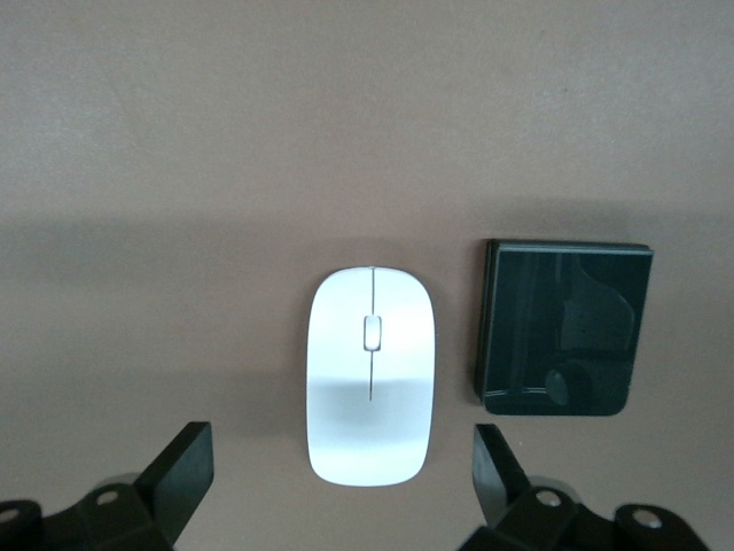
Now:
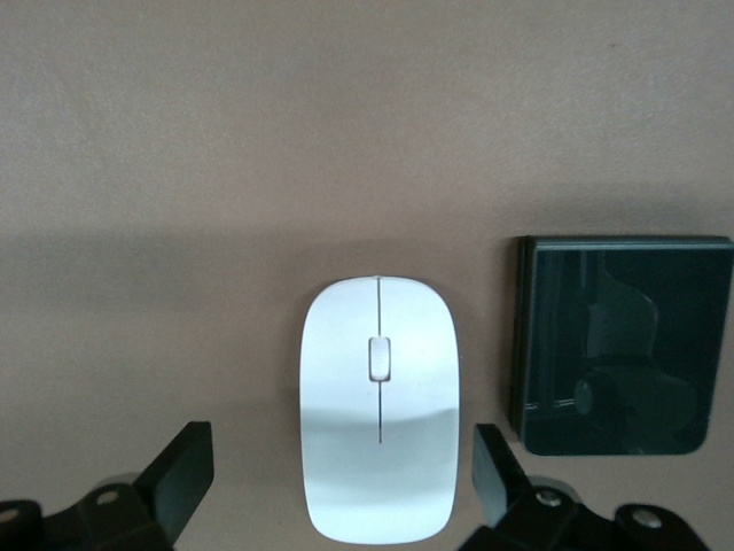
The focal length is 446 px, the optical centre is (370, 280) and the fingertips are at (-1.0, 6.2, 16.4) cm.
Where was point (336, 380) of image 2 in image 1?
[336, 349]
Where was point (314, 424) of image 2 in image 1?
[318, 383]
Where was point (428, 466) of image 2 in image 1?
[408, 421]
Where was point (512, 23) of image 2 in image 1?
[487, 68]
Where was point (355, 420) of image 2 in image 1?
[350, 382]
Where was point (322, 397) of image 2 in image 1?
[325, 363]
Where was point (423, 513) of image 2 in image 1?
[403, 460]
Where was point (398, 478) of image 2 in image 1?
[384, 430]
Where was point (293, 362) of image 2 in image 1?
[300, 334]
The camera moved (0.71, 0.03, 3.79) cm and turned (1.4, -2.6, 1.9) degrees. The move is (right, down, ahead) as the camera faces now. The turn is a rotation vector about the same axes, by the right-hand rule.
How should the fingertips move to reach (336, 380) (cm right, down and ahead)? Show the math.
Same point in image 1: (336, 349)
Lens distortion: small
Without the rotation = (336, 349) rotated by (-1.4, 2.6, -1.9) degrees = (359, 361)
Parallax in x = 359 - 336 = 23 px
Pixels from centre = 359 - 370 = -11 px
Depth = (focal length * move right - pixels from centre * move ahead) / parallax = (446 * 0.71 - (-11) * 3.79) / 23 = (316.66 - (-41.69)) / 23 = 358.35 / 23 = 15.6 cm
Right of the camera = (x - centre x) * depth / focal length = (336 - 370) * 15.6 / 446 = -1.2 cm
Down from the camera = (y - centre y) * depth / focal length = (380 - 280) * 15.6 / 446 = 3.5 cm
From the fingertips = (right, down, depth) - fingertips = (-1.2, 3.5, 15.6) - (-1.0, 6.2, 16.4) = (-0.2, -2.7, -0.8) cm
Between the fingers? no
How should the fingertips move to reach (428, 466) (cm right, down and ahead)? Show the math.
Same point in image 1: (408, 421)
Lens distortion: small
Without the rotation = (408, 421) rotated by (-1.4, 2.6, -1.9) degrees = (434, 432)
Parallax in y = 432 - 466 = -34 px
Pixels from centre = 432 - 280 = 152 px
Depth = (focal length * move down - pixels from centre * move ahead) / parallax = (446 * 0.03 - 152 * 3.79) / (-34) = (13.38 - 576.08) / (-34) = -562.7 / (-34) = 16.6 cm
Right of the camera = (x - centre x) * depth / focal length = (428 - 370) * 16.6 / 446 = 2.2 cm
Down from the camera = (y - centre y) * depth / focal length = (466 - 280) * 16.6 / 446 = 6.9 cm
From the fingertips = (right, down, depth) - fingertips = (2.2, 6.9, 16.6) - (-1.0, 6.2, 16.4) = (3.2, 0.7, 0.2) cm
Between the fingers? maybe
